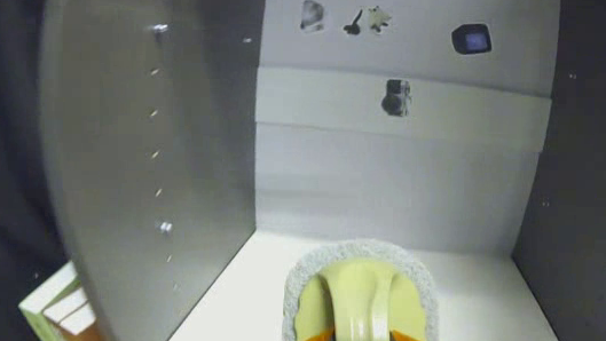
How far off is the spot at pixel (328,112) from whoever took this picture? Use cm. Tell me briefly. Around 42.8 centimeters.
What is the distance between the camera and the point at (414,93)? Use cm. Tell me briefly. 39.5 centimeters or so.
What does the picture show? A wrist or gripper camera view shows a yellow item on a round grey fuzzy-looking piece, inside a white-floored compartment with grey walls and small stickers on the back.
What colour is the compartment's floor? White
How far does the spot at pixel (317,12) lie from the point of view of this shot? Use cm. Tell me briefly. Somewhere near 39.3 centimeters.
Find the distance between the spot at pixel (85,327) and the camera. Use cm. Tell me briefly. The spot at pixel (85,327) sits about 33.8 centimeters away.
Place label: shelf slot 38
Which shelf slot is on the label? The label says shelf slot 38.
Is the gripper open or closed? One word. Closed
